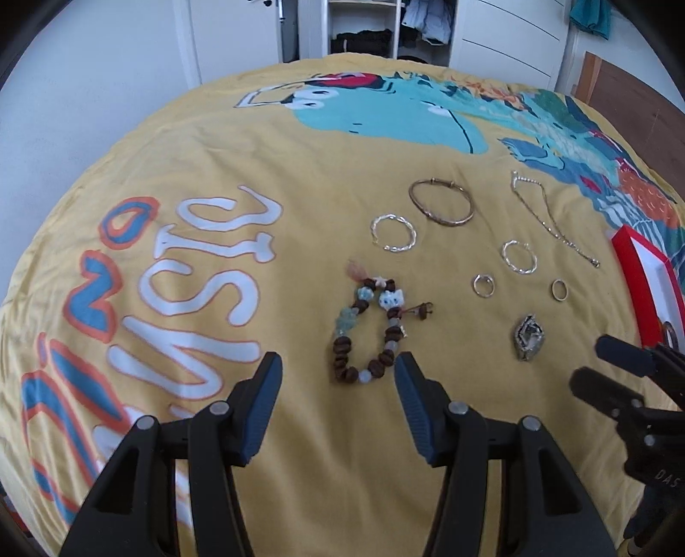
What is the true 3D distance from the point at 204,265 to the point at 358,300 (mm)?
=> Going straight from the point at 204,265 to the point at 358,300 covers 120 mm.
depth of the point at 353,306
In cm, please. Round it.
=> Seen from the camera, the point at 353,306 lies at a depth of 17 cm.
